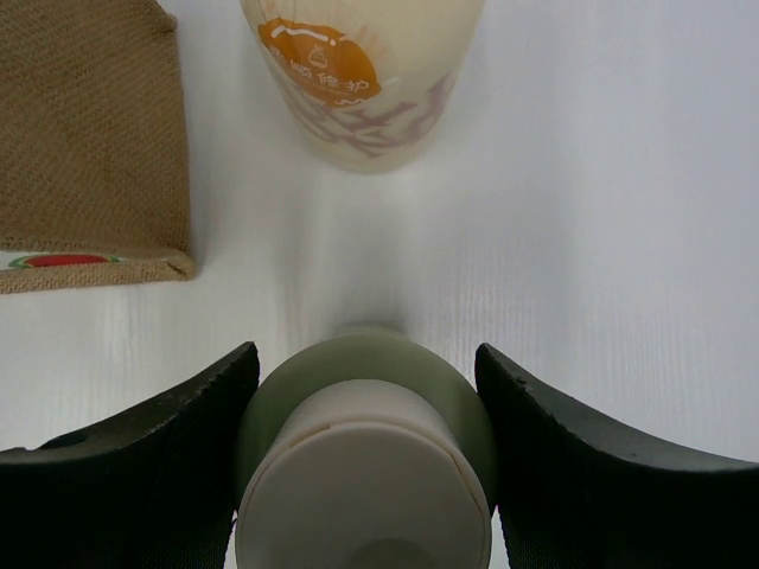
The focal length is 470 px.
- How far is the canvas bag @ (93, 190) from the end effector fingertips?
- 0.12 metres.
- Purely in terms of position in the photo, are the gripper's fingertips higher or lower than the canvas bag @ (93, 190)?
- Lower.
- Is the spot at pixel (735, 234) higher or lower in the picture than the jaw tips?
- Higher.
